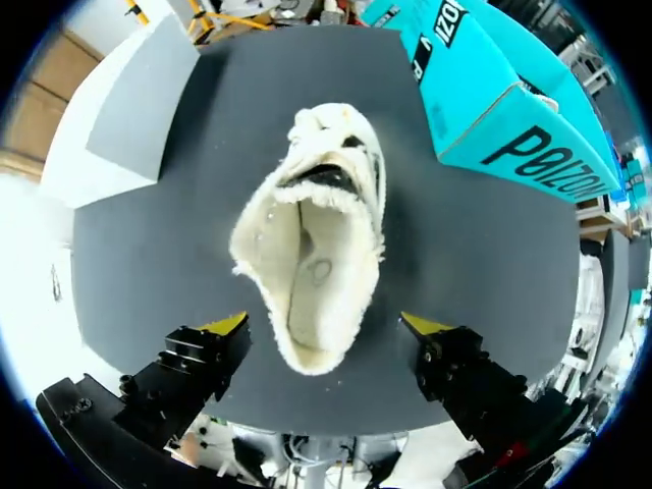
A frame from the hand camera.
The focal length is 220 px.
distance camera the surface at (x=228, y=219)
22.9 cm

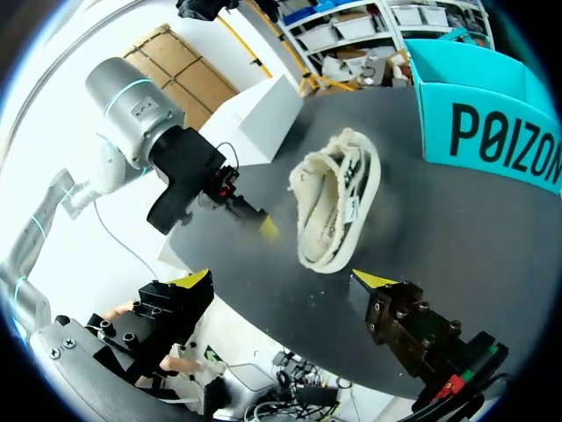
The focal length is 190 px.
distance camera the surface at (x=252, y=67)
159.6 cm

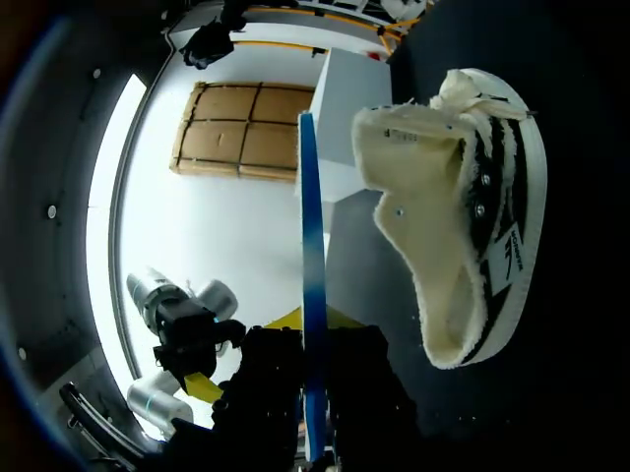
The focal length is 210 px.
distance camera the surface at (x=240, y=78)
138.8 cm

